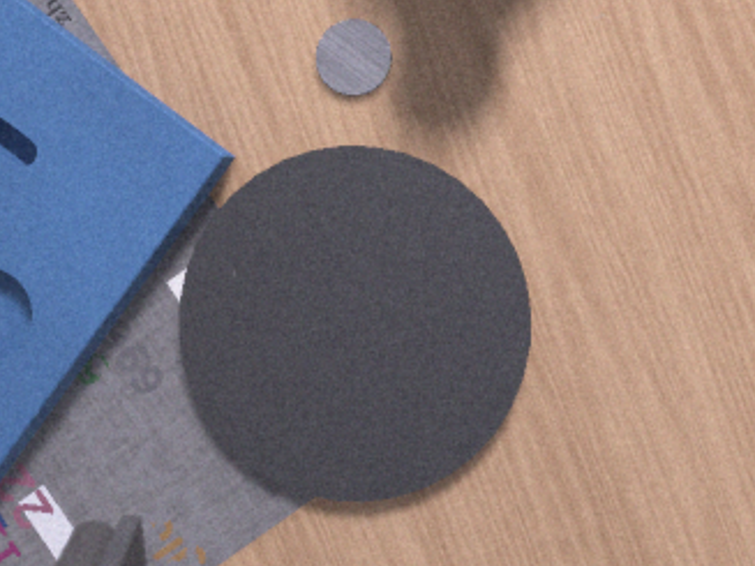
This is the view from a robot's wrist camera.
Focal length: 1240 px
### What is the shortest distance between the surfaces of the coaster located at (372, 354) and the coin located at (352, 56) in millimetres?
14

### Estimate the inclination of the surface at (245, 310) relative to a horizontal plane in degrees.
0

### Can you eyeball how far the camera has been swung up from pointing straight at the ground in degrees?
9

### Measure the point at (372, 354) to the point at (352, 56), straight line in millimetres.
84

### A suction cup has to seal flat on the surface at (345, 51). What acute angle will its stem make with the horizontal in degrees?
90

